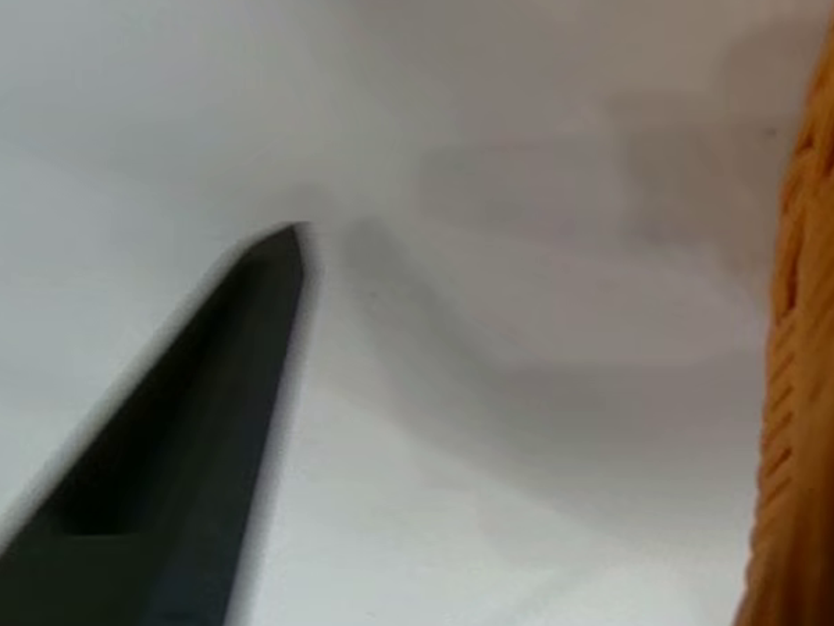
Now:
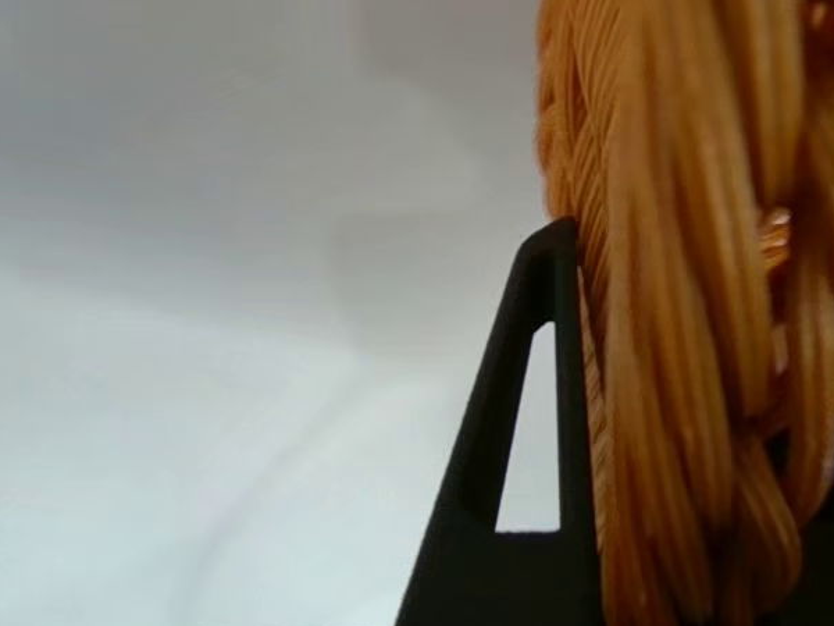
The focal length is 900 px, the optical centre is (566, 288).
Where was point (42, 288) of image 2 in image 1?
[440, 496]
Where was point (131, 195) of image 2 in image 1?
[553, 433]
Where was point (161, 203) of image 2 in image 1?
[577, 447]
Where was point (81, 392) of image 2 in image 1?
[430, 592]
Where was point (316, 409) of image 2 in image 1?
out of view
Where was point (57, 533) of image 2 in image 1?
out of view
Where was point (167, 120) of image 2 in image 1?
[616, 375]
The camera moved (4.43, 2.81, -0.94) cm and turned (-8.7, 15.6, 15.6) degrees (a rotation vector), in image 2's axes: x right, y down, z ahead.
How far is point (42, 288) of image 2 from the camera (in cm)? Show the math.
In image 1: (440, 496)
Lens distortion: small
With the camera's turn undone = (440, 496) rotated by (8.7, -15.6, -15.6) degrees = (230, 428)
Shift in x = 230 - 42 = 188 px
Pixels from centre = 230 - 566 = -336 px
Depth = (focal length * move right - pixels from centre * move ahead) / shift = (900 * 4.43 - (-336) * (-0.94)) / 188 = (3987 - 315.84) / 188 = 3671.16 / 188 = 19.5 cm
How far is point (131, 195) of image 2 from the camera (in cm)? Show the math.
In image 1: (553, 433)
Lens distortion: small
With the camera's turn undone = (553, 433) rotated by (8.7, -15.6, -15.6) degrees = (328, 331)
Shift in x = 328 - 131 = 197 px
Pixels from centre = 328 - 566 = -238 px
Depth = (focal length * move right - pixels from centre * move ahead) / shift = (900 * 4.43 - (-238) * (-0.94)) / 197 = (3987 - 223.72) / 197 = 3763.28 / 197 = 19.1 cm
